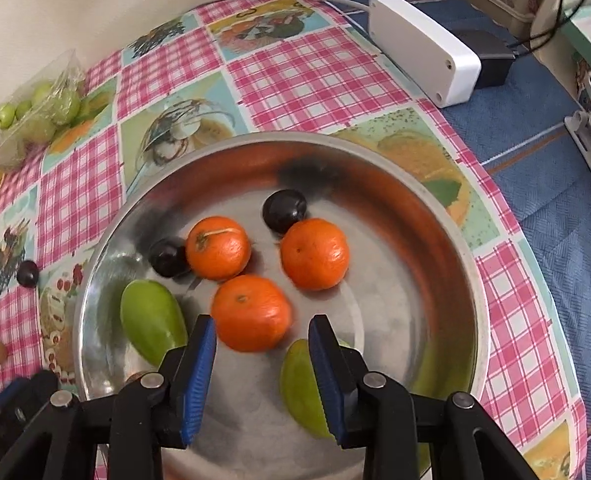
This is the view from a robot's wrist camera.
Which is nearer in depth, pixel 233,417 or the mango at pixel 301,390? The mango at pixel 301,390.
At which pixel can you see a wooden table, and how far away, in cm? I can't tell, because I don't see any wooden table.
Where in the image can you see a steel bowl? 410,260
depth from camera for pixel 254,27 26.9 cm.
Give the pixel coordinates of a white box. 425,49
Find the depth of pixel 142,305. 14.6 cm.
